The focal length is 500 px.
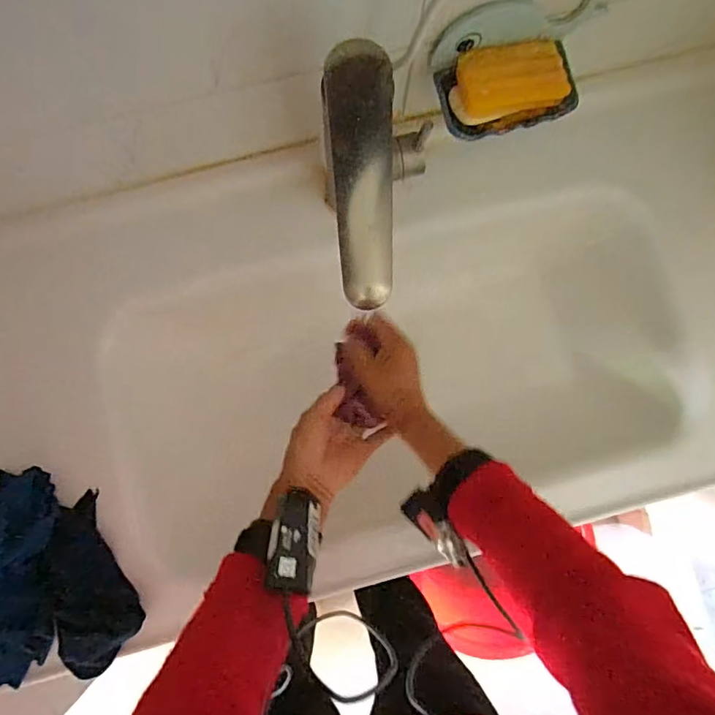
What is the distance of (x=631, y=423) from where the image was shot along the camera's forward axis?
1.910 ft

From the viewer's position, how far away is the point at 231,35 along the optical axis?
1.284ft

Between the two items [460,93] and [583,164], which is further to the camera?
[583,164]

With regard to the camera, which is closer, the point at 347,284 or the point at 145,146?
the point at 347,284

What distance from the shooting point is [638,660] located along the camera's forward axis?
0.269 metres

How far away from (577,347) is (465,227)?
21.1 centimetres

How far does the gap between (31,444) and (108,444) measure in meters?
0.078

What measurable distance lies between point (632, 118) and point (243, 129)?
1.433 feet

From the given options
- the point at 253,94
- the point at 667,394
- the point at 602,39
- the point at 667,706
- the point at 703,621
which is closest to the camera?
the point at 667,706

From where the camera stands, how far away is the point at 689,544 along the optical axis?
4.075ft

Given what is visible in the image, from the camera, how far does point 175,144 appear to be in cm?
49.8

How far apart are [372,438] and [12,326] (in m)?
0.412

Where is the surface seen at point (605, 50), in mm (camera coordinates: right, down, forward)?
(327, -405, 656)

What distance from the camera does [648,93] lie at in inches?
21.72

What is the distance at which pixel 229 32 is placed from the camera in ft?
1.275

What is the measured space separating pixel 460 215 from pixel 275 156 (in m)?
0.249

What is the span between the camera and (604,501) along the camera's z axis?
0.546 meters

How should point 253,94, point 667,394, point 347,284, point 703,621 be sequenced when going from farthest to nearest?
point 703,621 → point 667,394 → point 253,94 → point 347,284

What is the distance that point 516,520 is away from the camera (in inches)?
14.53

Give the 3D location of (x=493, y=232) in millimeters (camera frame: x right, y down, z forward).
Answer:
(178, -164, 653)

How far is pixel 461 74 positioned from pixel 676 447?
45.3 centimetres

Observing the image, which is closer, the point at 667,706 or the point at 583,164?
the point at 667,706

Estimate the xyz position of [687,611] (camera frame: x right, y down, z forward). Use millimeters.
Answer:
(812, 625, 1224)
